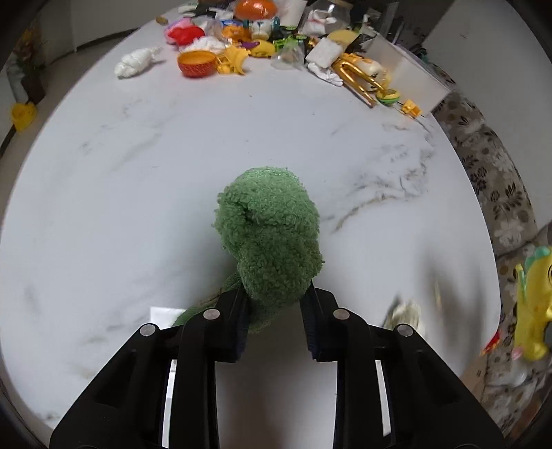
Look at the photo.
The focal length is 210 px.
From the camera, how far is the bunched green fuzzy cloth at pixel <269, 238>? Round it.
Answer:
0.09 m
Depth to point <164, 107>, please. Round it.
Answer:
0.18 m
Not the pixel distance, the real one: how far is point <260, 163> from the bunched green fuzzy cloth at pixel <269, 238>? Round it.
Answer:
0.11 m
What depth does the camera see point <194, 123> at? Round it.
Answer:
0.18 m
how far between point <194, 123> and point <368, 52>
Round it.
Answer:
0.43 m
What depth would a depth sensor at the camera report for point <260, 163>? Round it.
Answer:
0.18 m
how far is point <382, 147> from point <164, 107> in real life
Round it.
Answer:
0.27 m
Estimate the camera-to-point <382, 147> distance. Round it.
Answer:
0.25 m
